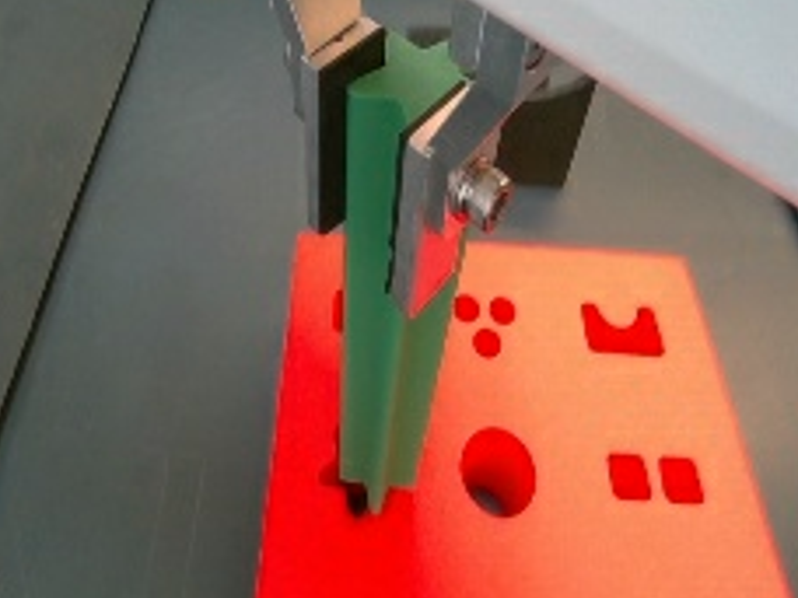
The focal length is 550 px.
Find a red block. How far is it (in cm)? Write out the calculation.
Position in the image: (579, 585)
Endpoints: (267, 515), (761, 515)
Size in the image = 761 - 267 = 494 px
Real size: about 22.8 cm
Depth = focal length * real size / size in the image = 550 * 22.8 / 494 = 25.4 cm
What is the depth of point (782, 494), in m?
0.306
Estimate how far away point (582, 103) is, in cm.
37.6
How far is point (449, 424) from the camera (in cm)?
27.1
